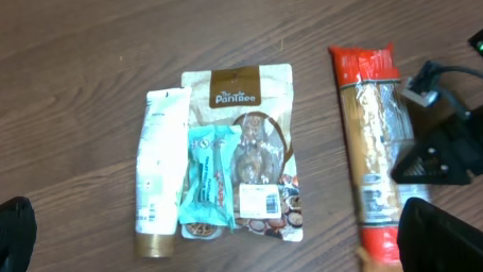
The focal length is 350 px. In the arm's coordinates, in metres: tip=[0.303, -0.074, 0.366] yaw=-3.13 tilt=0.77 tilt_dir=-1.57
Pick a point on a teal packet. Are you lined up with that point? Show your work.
Teal packet: at (206, 207)
Spot straight below the gripper: (205, 208)
Error right in the picture: about 0.001 m
Error up in the picture: about 0.001 m
Picture right, in the arm's axes = (cos(yaw), sin(yaw)) = (cos(-3.13), sin(-3.13)) = (-1.000, -0.012)
Picture up, in the arm's axes = (-sin(yaw), cos(yaw)) = (0.012, -1.000)
Move = error right * picture right + error up * picture up = 0.001 * (-1.000, -0.012) + 0.001 * (0.012, -1.000) = (-0.001, -0.001) m
Target = tip + move = (0.303, -0.074) + (-0.001, -0.001) = (0.302, -0.075) m
Length of the move = sqrt((-0.001)^2 + (-0.001)^2) = 0.001 m
Lined up (within 0.02 m)? 0.001 < 0.02, so yes
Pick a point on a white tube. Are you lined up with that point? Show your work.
White tube: at (161, 152)
Spot straight below the gripper: (205, 208)
Error right in the picture: about -0.057 m
Error up in the picture: about 0.069 m
Picture right, in the arm's axes = (cos(yaw), sin(yaw)) = (cos(-3.13), sin(-3.13)) = (-1.000, -0.012)
Picture up, in the arm's axes = (-sin(yaw), cos(yaw)) = (0.012, -1.000)
Move = error right * picture right + error up * picture up = -0.057 * (-1.000, -0.012) + 0.069 * (0.012, -1.000) = (0.058, -0.068) m
Target = tip + move = (0.303, -0.074) + (0.058, -0.068) = (0.361, -0.142) m
Length of the move = sqrt(0.058^2 + (-0.068)^2) = 0.089 m
Lined up (within 0.02 m)? 0.089 >= 0.02, so no
